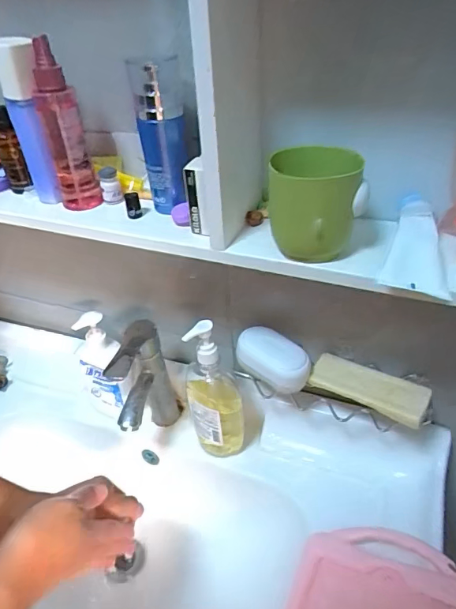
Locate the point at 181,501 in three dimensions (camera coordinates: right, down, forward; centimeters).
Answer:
(-7.1, 29.9, 67.6)

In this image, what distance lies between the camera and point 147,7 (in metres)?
0.418

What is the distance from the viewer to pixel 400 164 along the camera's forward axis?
42.4 centimetres

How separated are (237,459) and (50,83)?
0.528m

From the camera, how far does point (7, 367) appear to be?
0.798m

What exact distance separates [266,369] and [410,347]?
17.6cm

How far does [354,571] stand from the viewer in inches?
19.45

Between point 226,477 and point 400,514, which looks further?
point 226,477

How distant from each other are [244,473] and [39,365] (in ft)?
1.351

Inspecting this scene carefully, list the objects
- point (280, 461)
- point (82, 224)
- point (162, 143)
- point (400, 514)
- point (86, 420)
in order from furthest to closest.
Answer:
point (86, 420) > point (280, 461) > point (400, 514) > point (82, 224) > point (162, 143)

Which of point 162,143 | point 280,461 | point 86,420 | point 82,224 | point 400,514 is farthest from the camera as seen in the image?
point 86,420

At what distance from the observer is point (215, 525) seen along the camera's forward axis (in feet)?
2.137

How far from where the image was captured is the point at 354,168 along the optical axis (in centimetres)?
33.7

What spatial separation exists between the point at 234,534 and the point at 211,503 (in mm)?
53

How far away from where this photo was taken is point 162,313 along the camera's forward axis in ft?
2.210

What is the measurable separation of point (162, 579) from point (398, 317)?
51.5 cm

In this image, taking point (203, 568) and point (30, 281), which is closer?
point (203, 568)

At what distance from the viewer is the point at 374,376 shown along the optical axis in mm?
535

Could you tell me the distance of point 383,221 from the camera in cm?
43.9

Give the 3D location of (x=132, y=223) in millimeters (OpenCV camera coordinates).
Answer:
(-100, -86, 470)

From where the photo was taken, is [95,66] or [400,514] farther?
[400,514]

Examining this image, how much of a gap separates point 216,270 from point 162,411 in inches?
9.40

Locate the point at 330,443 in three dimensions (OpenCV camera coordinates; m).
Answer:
(0.144, 0.195, 0.623)
